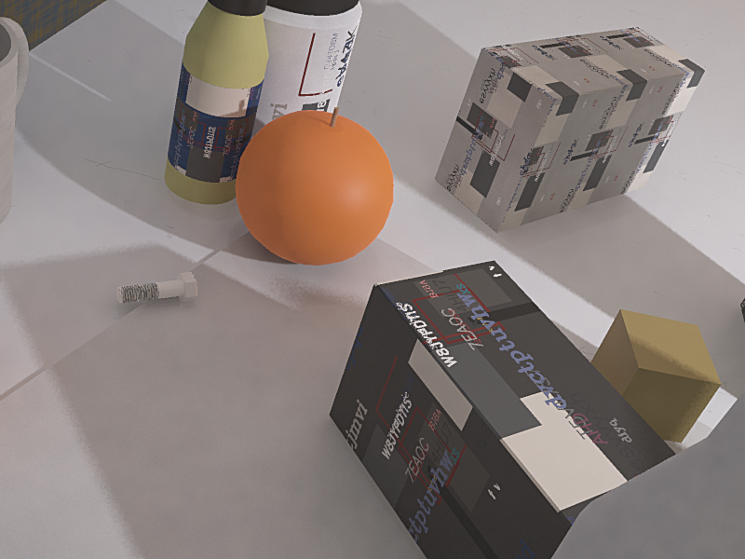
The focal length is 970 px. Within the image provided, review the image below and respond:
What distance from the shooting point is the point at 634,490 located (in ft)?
0.73

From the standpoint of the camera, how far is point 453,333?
37.8cm

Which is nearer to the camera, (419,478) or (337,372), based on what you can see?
(419,478)

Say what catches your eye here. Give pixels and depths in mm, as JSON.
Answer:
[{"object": "block", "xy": [658, 370], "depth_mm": 456}]

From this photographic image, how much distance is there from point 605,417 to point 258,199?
20.4cm

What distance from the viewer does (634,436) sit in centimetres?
35.9

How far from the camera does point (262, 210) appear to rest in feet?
1.56

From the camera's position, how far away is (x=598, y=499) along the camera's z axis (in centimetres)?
24.1

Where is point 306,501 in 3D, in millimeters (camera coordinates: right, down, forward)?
(-27, 91, 397)

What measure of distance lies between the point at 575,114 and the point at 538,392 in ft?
0.81

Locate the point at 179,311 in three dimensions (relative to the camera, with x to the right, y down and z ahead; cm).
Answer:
(-9.2, 1.5, 46.4)

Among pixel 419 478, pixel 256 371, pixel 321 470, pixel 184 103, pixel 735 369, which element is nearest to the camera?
pixel 419 478

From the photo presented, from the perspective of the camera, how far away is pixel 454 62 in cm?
76.9

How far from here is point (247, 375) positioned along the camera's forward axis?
0.44 m

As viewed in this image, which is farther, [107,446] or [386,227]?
[386,227]

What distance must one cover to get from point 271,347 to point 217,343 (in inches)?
1.01

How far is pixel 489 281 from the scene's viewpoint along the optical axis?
410 mm

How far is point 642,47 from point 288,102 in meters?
0.25
